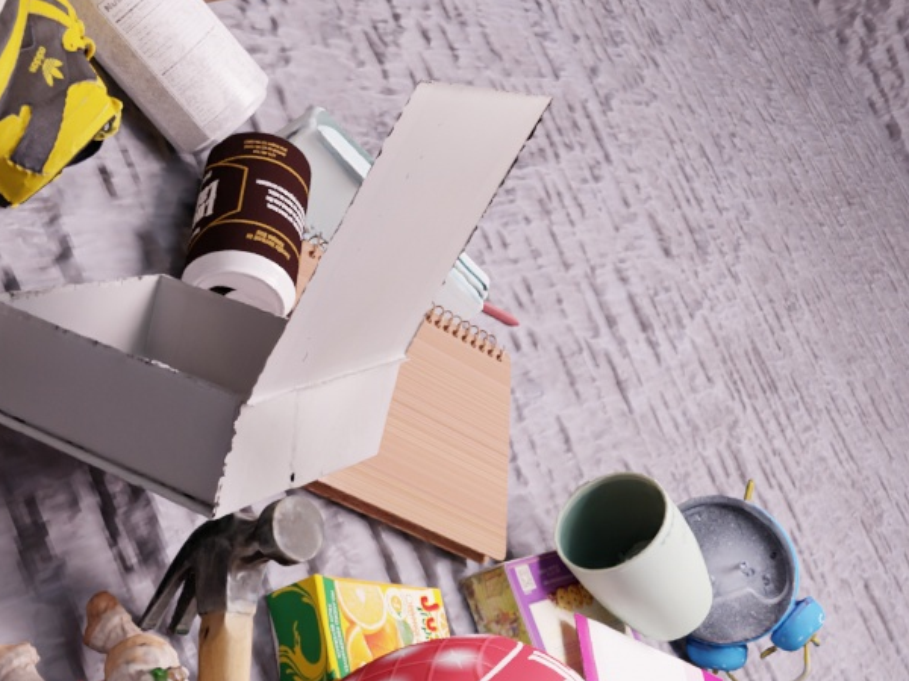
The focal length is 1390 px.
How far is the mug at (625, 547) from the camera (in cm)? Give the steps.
Opposite edges: (579, 487), (699, 626)
Physical span ≈ 12.9 cm
Apparent span = √((699 - 579)² + (626 - 487)²) = 184 px
Depth = focal length × physical span / apparent span = 1390 × 12.9 / 184 = 97.5 cm
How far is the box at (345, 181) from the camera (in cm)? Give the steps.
Opposite edges: (282, 127), (471, 320)
Physical span ≈ 19.6 cm
Apparent span = √((471 - 282)² + (320 - 127)²) = 270 px
Depth = focal length × physical span / apparent span = 1390 × 19.6 / 270 = 100.9 cm
